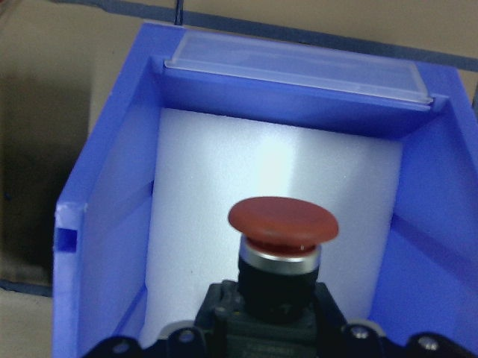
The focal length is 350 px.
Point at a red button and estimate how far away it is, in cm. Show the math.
Pixel: (279, 225)
Edges: (231, 225), (337, 225)
Size in the image = 337 - 231 = 106 px
True size ≈ 4.3 cm
Distance from the camera = focal length · true size / size in the image = 350 · 4.3 / 106 = 14.2 cm
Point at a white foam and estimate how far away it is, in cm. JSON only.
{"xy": [218, 160], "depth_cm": 25.3}
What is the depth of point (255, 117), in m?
0.246
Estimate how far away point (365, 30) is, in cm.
25.5
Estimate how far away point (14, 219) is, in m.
0.281
